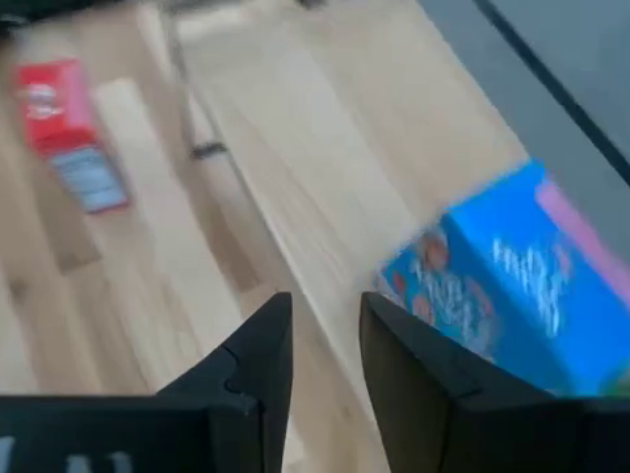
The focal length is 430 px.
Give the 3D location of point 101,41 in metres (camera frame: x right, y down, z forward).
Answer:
(-0.238, -0.217, 0.456)

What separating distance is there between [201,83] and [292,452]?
30.0cm

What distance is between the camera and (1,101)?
41.0cm

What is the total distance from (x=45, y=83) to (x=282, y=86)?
0.568ft

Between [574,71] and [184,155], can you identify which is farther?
[574,71]

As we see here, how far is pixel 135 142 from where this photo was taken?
423 millimetres

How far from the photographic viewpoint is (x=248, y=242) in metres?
0.41

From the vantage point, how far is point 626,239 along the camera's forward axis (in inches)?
60.36

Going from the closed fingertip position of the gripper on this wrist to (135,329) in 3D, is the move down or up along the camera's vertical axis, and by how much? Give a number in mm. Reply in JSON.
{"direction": "down", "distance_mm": 62}

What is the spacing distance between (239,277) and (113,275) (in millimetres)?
114

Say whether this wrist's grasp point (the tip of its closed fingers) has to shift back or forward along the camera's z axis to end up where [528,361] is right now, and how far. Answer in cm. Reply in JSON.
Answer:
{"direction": "forward", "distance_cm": 3.5}

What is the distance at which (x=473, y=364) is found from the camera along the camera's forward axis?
0.07m

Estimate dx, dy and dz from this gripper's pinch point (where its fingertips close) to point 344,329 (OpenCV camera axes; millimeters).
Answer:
(13, 34, 138)

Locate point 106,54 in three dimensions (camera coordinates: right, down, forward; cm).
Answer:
(-23.0, -20.1, 45.2)

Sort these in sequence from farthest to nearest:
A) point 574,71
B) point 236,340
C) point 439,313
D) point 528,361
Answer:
point 574,71 > point 439,313 > point 528,361 > point 236,340

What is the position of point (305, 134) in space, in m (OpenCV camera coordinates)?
(-0.007, -0.069, 0.289)

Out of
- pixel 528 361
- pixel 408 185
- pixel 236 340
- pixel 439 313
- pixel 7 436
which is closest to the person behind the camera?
pixel 7 436

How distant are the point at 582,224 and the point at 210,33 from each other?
0.27m

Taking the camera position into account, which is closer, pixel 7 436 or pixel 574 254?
pixel 7 436

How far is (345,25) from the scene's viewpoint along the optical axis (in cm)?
32.9

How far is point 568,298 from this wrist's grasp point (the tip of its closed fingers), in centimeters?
8.6

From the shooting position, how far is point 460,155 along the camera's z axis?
0.998 ft

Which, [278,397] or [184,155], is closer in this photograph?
[278,397]

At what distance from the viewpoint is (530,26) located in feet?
6.04

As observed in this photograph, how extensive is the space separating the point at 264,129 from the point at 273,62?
0.06 metres

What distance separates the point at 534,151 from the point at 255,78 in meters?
1.56

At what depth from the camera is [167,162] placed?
422 mm
